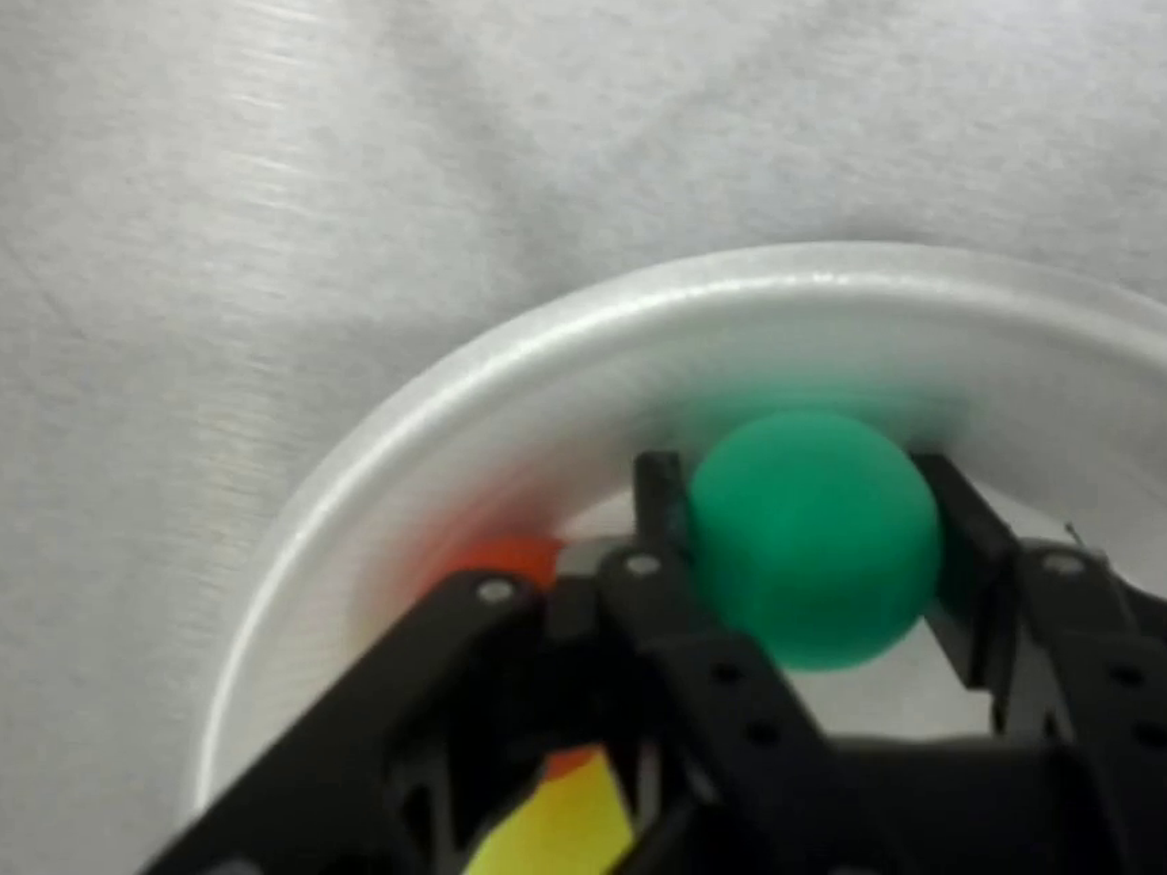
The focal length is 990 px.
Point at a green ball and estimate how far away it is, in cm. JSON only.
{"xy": [813, 541], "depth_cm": 14.1}
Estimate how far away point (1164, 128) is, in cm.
15.8
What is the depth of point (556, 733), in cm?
12.0
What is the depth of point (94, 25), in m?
0.171
